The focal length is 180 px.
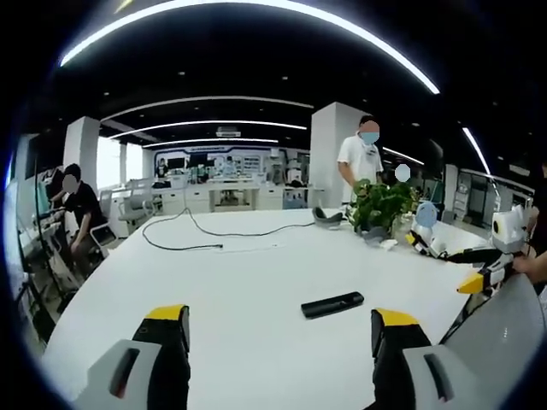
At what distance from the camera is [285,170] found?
11.750ft

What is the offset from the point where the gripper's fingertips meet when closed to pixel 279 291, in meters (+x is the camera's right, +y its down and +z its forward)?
(-0.009, 0.122, 0.290)

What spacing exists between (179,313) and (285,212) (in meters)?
1.141

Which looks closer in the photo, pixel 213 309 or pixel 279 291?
pixel 213 309

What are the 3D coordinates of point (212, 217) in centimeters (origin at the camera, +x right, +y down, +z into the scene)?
(-43.0, -1.9, 102.9)

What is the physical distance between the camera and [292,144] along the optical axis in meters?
5.111

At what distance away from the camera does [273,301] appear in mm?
374

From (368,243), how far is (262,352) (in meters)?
0.643

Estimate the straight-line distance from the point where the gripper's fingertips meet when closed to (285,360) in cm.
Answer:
20.4

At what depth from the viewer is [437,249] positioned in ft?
1.788

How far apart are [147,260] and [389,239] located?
3.081 feet

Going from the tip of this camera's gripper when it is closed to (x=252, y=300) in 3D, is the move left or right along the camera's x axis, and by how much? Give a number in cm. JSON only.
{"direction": "left", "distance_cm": 6.8}

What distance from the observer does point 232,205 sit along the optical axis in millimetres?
4052

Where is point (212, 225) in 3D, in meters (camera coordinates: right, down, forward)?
(-0.365, 0.028, 0.872)

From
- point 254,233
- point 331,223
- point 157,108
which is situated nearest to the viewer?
point 254,233

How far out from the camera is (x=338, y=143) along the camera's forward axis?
2.834 metres

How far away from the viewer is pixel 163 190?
2314mm

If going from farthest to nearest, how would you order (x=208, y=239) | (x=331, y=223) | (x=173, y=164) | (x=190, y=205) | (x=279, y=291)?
(x=173, y=164) → (x=190, y=205) → (x=331, y=223) → (x=208, y=239) → (x=279, y=291)

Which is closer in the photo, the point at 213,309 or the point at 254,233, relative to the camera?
the point at 213,309

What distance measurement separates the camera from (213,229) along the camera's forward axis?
820 mm

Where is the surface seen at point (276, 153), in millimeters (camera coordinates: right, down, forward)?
(-212, -1919, 4914)

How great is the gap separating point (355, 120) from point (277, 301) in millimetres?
3392

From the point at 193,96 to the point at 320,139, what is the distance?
2.772 meters

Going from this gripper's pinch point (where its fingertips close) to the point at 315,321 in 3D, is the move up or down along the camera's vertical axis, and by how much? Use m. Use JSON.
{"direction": "down", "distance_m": 0.152}

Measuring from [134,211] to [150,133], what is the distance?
3.975 metres

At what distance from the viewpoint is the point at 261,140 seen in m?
5.021

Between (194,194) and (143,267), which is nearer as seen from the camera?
(143,267)
